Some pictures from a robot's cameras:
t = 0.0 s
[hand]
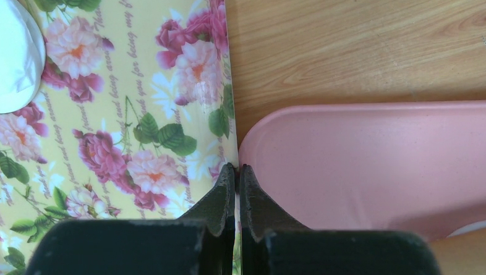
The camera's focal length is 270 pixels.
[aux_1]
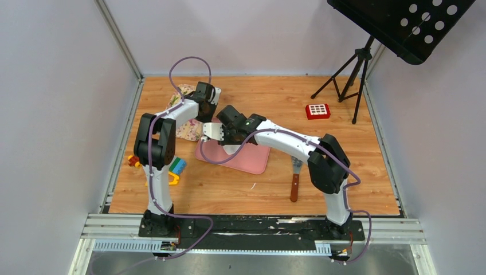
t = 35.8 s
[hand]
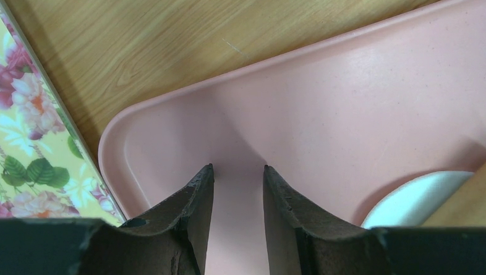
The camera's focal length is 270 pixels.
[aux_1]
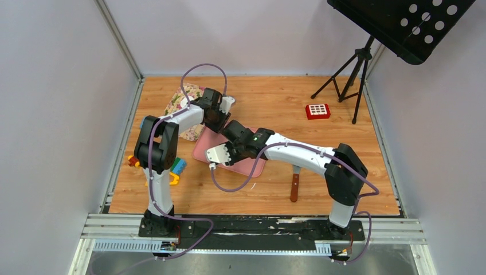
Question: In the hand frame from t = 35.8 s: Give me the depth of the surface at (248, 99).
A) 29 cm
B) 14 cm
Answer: B)

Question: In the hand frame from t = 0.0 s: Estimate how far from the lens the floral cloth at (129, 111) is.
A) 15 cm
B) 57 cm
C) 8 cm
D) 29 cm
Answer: A)

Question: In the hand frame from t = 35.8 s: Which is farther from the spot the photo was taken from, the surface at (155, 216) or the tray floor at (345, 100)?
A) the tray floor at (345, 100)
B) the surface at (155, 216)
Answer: A)

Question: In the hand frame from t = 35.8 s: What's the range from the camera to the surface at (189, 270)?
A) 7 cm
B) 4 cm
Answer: A)

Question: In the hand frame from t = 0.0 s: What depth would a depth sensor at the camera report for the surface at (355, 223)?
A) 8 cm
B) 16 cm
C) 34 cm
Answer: B)

